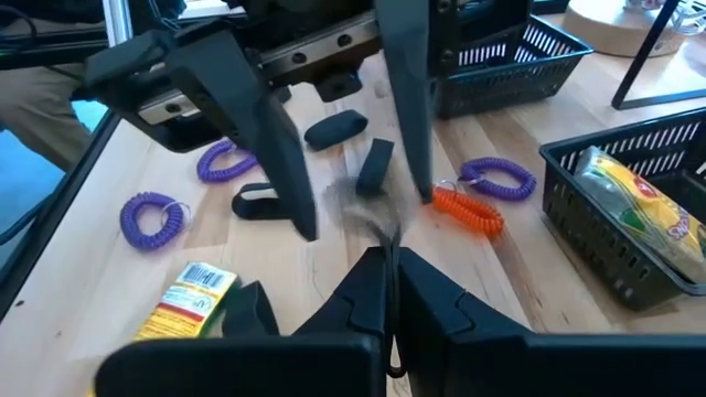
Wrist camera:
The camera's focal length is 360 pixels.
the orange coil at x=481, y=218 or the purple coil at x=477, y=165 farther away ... The purple coil
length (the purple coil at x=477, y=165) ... 0.057 m
